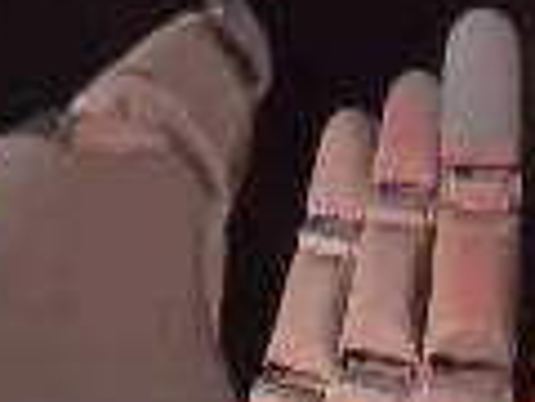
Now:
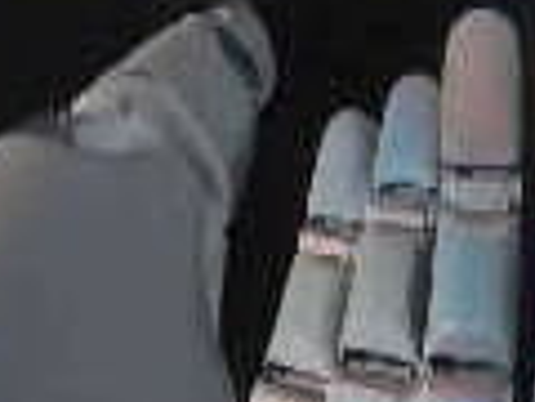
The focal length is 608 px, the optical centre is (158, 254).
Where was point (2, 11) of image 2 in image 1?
[35, 28]
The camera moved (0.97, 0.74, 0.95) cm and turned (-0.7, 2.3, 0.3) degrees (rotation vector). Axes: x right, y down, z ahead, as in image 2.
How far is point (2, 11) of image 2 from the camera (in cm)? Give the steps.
In image 1: (35, 28)
Lens distortion: too large to triangulate
Depth ~ 81.7 cm
